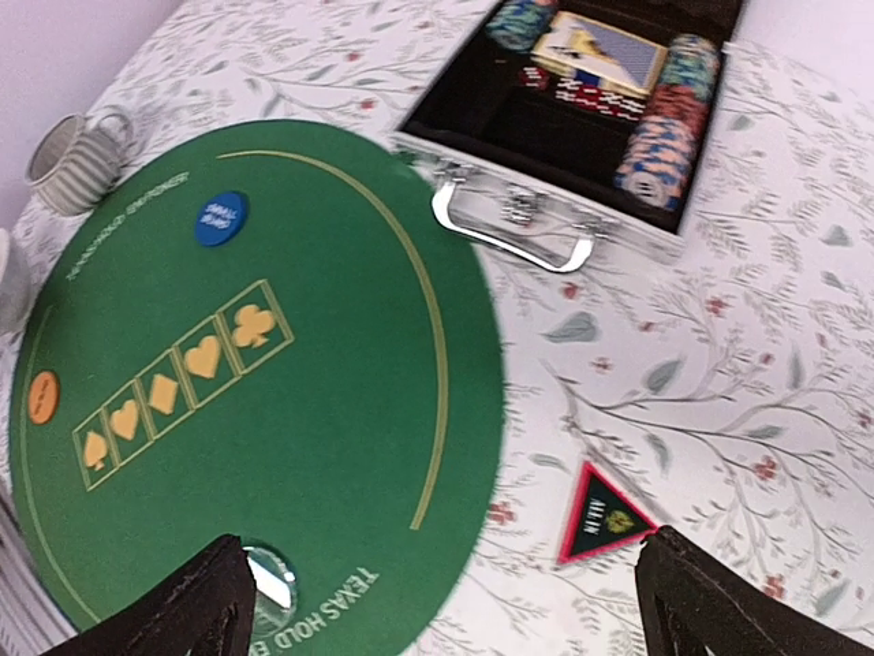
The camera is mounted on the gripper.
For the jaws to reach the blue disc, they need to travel 17.1 centimeters to the left, 2.4 centimeters up and 27.8 centimeters forward.
